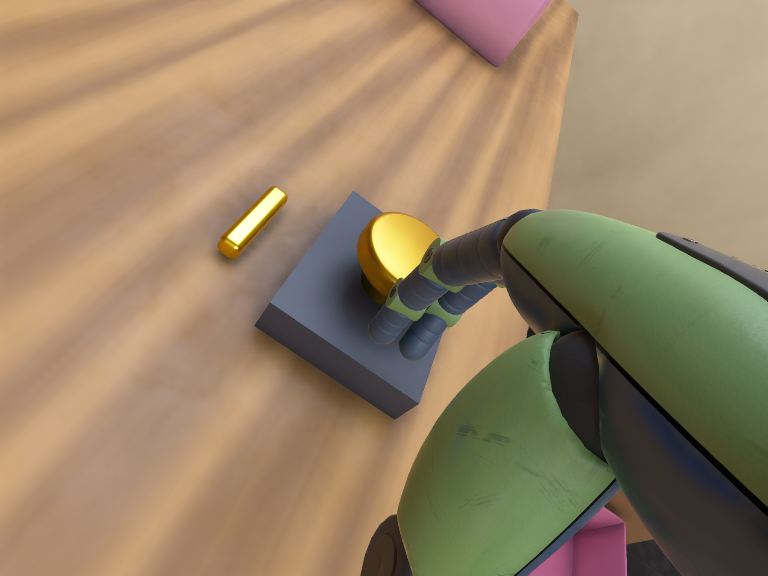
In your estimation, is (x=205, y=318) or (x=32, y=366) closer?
(x=32, y=366)

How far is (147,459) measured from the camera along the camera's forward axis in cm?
19.5

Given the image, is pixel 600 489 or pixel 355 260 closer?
pixel 600 489

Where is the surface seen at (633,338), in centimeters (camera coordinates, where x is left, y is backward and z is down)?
(-3.5, -6.8, 0.7)

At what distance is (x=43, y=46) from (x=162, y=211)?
0.407ft

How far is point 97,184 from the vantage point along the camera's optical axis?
25.0 cm

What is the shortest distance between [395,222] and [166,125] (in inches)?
6.04

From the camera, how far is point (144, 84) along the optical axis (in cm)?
30.3

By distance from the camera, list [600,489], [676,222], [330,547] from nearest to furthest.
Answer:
[600,489] → [330,547] → [676,222]

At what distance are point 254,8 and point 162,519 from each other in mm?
397

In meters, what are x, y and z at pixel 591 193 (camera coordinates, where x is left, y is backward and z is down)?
(-0.626, -1.483, -0.285)

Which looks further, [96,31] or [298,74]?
[298,74]

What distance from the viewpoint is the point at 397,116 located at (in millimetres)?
441

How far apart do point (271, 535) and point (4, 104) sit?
24.6cm

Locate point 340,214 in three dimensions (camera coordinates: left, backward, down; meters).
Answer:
(0.026, -0.295, -0.044)

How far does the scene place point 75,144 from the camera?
0.256 meters

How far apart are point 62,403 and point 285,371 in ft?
0.309

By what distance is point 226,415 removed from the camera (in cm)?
22.1

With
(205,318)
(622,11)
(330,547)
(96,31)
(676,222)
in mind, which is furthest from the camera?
(676,222)

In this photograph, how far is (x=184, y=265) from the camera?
0.821ft

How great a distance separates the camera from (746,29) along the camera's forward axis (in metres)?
1.122

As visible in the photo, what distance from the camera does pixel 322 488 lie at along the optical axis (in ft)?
0.739
